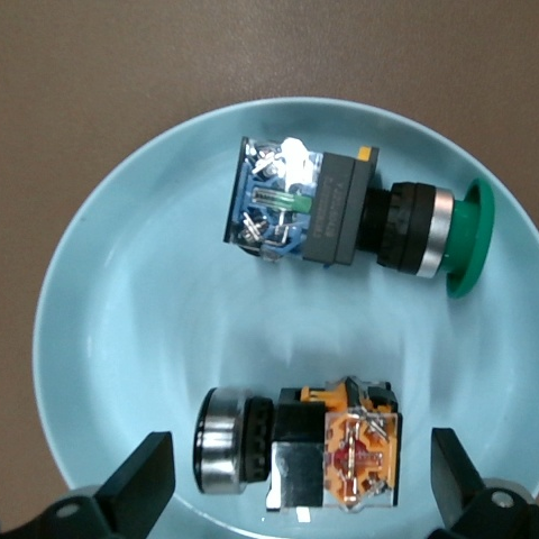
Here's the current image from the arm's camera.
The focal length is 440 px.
| end effector aim correction toward the light blue plate at (117, 337) (millimetres) | left 72 and up 38 |
| the green button at (352, 215) gripper-relative location (millimetres) | right 16, up 83 and back 29 |
| side offset from the fingertips to the orange switch at (307, 455) (millimetres) | right 2 |
